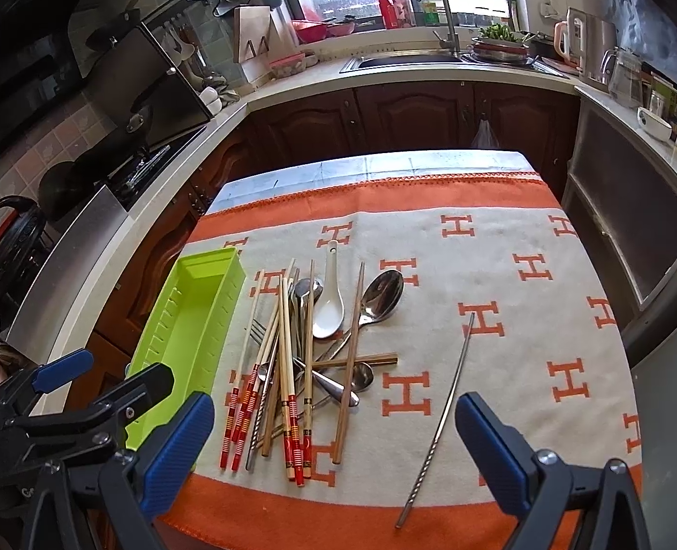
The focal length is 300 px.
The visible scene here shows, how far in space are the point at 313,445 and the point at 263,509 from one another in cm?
8.4

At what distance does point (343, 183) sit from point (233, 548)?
0.56 metres

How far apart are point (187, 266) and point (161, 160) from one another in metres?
0.49

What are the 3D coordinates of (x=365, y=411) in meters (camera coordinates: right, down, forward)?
(0.026, 0.127, 0.255)

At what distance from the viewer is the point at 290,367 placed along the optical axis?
0.946 feet

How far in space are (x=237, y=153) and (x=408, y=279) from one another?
0.73 meters

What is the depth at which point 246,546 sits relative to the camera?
0.18m

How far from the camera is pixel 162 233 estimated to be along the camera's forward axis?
0.55 meters

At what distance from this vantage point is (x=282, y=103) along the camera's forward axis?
82.9 cm

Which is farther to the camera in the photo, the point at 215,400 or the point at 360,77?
the point at 360,77

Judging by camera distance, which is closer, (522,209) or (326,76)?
(522,209)

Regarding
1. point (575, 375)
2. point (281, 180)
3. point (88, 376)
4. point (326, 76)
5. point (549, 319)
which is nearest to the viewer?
point (575, 375)

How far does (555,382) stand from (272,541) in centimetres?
31.2

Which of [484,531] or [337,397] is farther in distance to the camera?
[337,397]

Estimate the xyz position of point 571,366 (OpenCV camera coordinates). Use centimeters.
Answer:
(24.2, 8.5, 22.4)

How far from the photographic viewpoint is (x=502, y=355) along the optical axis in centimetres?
25.6

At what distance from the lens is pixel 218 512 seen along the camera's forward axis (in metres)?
0.21

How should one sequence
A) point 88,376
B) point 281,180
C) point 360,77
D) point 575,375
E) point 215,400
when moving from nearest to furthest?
point 575,375, point 215,400, point 88,376, point 281,180, point 360,77

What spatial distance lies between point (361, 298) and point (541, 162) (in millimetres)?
936

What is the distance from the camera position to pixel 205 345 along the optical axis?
0.30m

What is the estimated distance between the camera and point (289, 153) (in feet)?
3.20

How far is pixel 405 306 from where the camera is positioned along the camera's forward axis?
1.050 feet

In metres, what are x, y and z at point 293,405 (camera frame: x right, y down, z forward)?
(-0.043, 0.125, 0.263)
